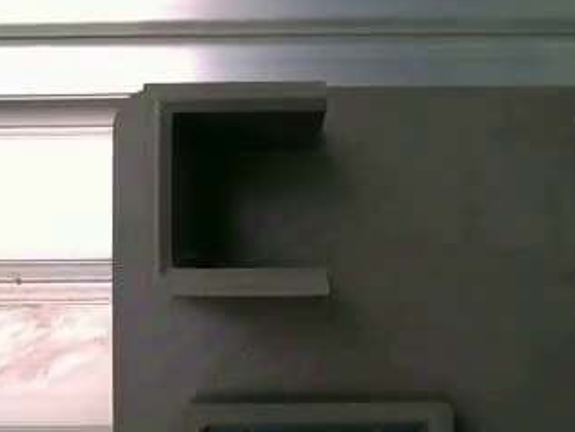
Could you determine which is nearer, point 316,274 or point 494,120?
point 316,274

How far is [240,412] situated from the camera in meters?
0.152

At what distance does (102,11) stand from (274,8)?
42 millimetres

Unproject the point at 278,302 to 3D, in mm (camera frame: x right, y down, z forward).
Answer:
(-2, 20, 165)

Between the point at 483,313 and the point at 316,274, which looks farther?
the point at 483,313

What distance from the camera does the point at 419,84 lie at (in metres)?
0.177

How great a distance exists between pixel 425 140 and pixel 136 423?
93mm

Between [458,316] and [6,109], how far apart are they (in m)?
0.120

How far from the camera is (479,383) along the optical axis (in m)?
0.164

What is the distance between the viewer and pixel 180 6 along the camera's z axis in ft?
0.583

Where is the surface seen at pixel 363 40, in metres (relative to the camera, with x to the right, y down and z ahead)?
(0.019, -0.042, 0.178)

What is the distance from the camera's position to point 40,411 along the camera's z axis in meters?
0.169

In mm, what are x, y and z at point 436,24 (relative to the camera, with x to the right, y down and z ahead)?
(36, -47, 178)

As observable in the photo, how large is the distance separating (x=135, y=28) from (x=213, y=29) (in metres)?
0.019

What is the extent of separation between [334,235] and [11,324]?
80mm

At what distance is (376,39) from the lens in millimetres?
178

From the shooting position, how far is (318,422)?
0.151 meters

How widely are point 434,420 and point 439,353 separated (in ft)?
0.059

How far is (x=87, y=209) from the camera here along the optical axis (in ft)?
0.567

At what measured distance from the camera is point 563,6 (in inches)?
7.04
